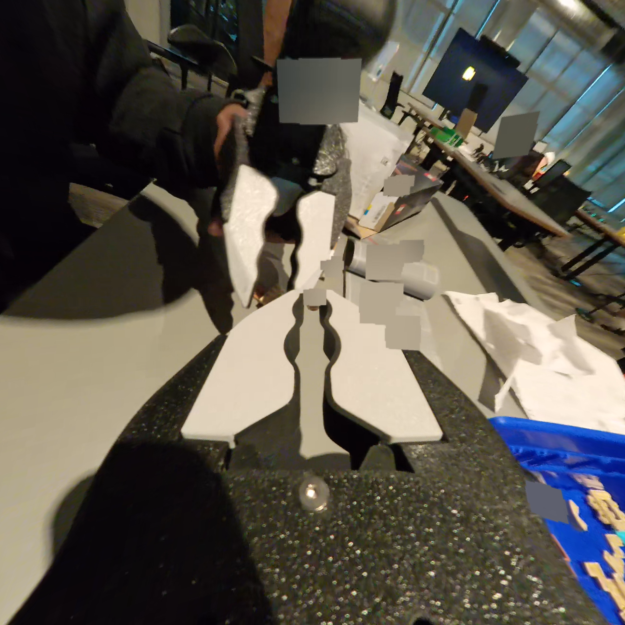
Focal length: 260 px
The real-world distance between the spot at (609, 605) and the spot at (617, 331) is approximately 182.1 in.
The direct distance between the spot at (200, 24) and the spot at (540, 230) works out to 114.7 in.
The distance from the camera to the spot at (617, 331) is 126.6 in.
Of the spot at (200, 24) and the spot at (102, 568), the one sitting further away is the spot at (200, 24).
